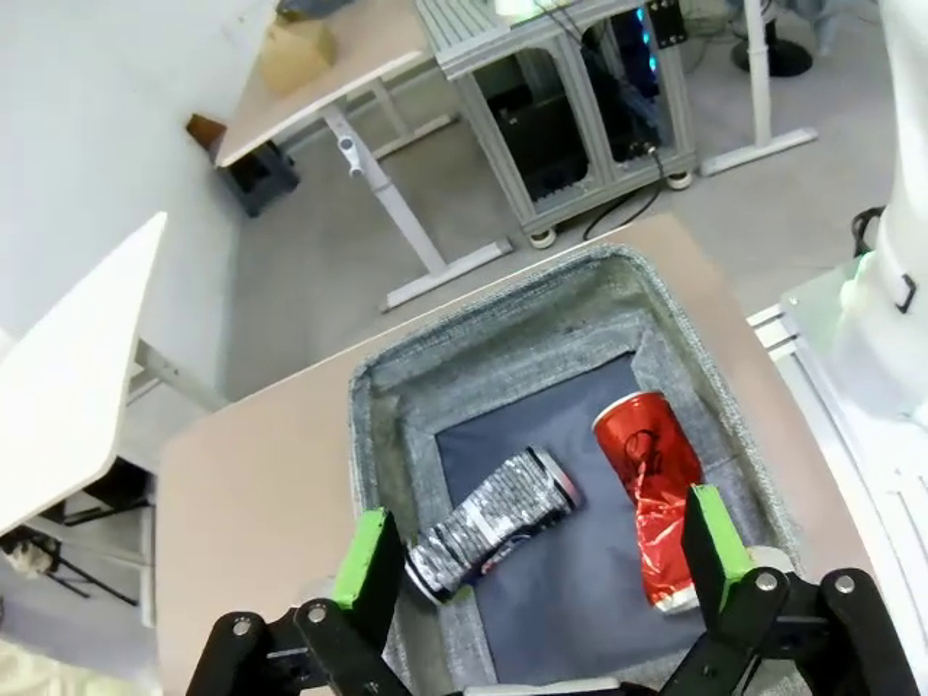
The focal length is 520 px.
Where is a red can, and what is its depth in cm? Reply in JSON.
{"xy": [654, 493], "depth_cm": 26.7}
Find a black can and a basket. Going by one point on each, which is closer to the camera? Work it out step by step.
Black can: pixel (492, 521), depth: about 32.0 cm
Basket: pixel (380, 437), depth: about 37.1 cm
Depths: 32.0 < 37.1
Answer: black can
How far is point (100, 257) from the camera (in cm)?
161.1
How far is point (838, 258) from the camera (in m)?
1.213
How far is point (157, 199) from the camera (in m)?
2.039
